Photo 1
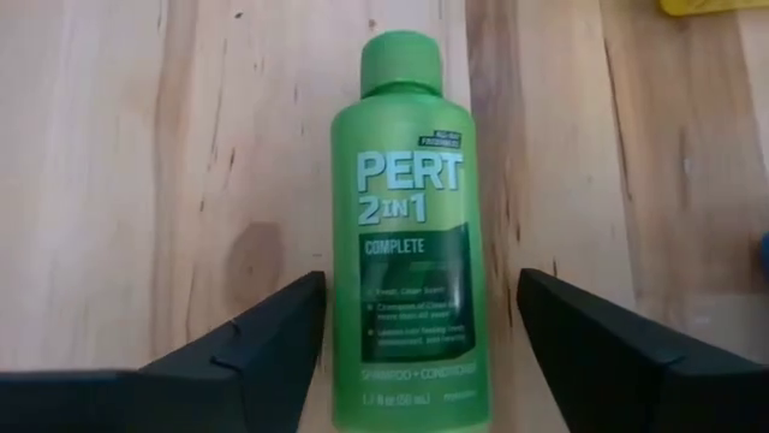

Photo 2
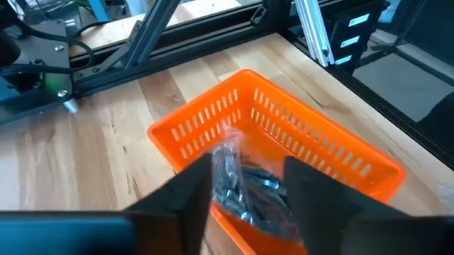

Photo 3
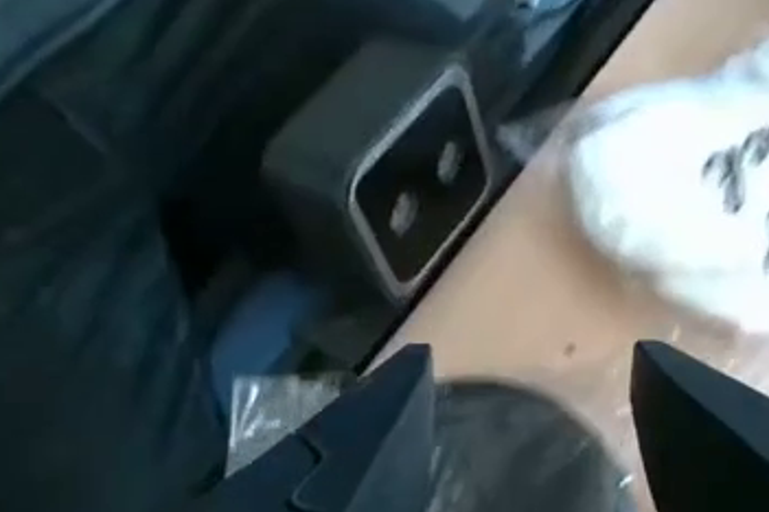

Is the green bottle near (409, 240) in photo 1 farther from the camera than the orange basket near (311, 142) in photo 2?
no
